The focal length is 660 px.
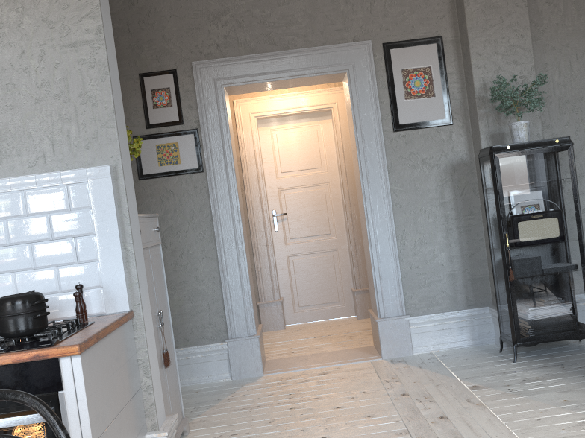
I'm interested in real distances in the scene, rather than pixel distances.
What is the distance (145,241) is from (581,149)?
11.2ft

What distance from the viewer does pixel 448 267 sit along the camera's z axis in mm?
5008

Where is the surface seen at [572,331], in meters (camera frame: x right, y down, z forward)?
(1.89, 0.76, 4.40)

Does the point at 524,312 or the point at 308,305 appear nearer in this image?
the point at 524,312

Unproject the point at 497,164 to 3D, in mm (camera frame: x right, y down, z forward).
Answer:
(1367, -366, 4375)

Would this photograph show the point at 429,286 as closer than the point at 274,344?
Yes

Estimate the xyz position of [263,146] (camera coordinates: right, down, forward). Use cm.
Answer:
(-30, -76, 696)

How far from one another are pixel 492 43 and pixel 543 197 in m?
1.23

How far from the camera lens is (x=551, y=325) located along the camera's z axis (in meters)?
4.39

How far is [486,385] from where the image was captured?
397 cm

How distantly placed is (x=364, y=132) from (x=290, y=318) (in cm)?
270

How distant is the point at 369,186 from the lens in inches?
196

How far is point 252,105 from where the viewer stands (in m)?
6.78

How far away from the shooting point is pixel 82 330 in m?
2.58

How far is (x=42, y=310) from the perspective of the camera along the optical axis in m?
2.42

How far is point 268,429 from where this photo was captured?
3.72m

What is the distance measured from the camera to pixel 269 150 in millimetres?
6958

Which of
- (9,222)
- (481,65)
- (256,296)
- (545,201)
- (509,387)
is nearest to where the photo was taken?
(9,222)

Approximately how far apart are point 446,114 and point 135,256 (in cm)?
288

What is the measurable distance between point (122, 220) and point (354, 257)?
406 cm

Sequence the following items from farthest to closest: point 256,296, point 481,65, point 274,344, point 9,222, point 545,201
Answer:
point 256,296
point 274,344
point 481,65
point 545,201
point 9,222

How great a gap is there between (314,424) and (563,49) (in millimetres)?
3388

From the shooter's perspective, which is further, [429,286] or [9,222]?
[429,286]
